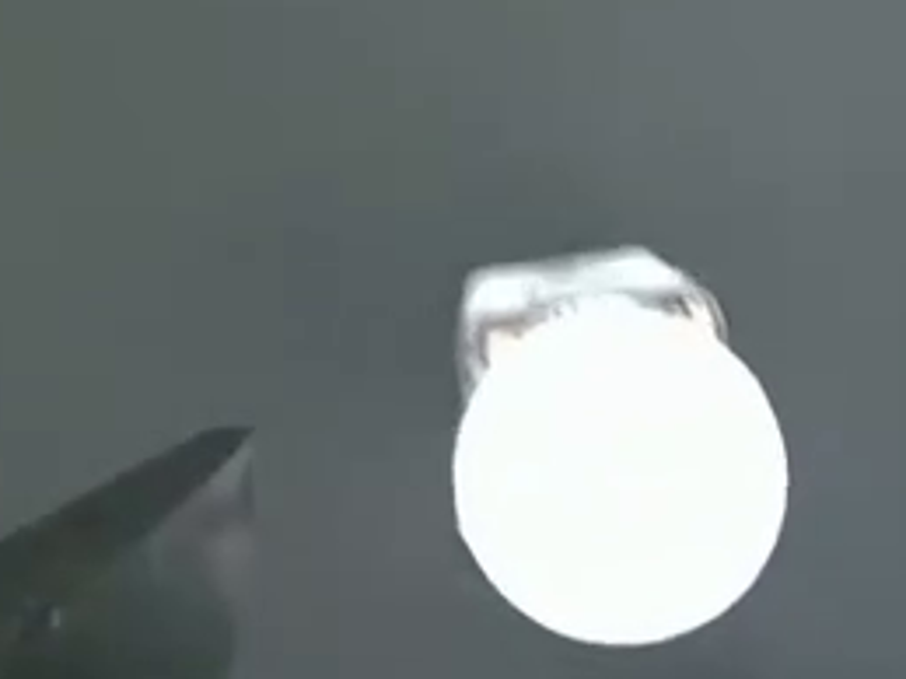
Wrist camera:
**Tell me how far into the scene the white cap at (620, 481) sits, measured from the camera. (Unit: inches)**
5.9

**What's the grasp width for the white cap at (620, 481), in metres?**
0.044

